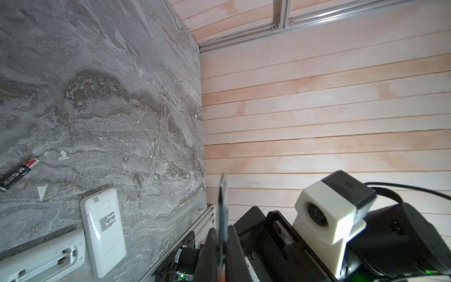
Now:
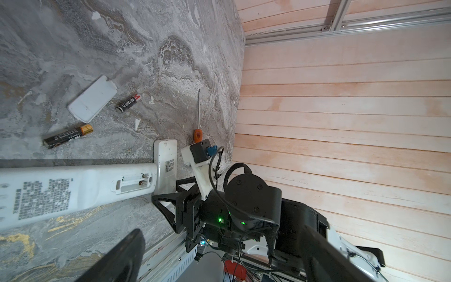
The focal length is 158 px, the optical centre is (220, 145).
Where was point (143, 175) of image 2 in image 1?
[63, 251]
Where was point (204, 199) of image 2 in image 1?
moved
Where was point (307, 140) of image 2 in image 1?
[277, 140]
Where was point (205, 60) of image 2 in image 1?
[143, 84]
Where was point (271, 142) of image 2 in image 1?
[242, 149]
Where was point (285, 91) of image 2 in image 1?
[247, 94]
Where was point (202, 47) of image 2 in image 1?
[136, 71]
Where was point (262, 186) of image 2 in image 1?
moved
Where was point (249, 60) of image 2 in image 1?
[207, 67]
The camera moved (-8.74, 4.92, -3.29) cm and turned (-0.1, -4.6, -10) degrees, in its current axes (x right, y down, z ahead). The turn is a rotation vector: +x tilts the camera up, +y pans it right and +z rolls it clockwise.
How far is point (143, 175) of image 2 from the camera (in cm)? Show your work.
In image 1: (63, 251)
Lens distortion: small, but non-square pixels can throw off triangulation
Depth by eye ≈ 26.8 cm
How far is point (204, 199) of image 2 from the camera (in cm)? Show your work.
In image 1: it moved, so can't triangulate
Depth by eye ≈ 26.8 cm
